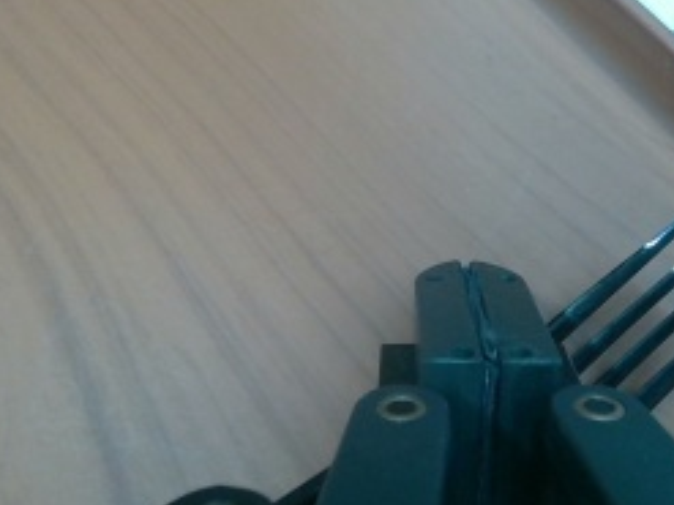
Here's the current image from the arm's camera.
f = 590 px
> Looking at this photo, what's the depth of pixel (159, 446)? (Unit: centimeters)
11.3 cm
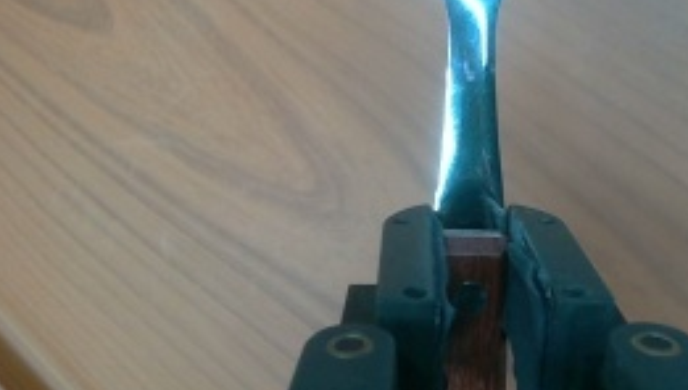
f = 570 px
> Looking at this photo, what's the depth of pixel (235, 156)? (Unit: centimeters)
18.6 cm
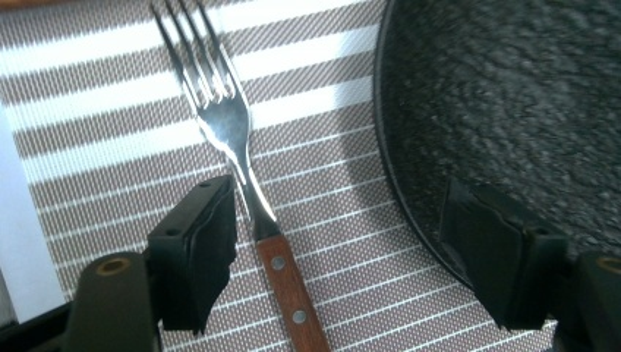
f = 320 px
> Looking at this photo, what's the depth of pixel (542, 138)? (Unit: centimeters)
15.6 cm
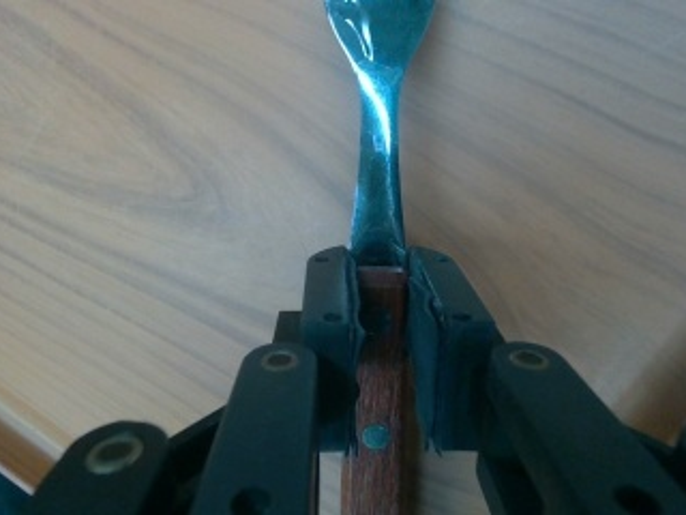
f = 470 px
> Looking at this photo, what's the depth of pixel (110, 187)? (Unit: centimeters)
14.0 cm
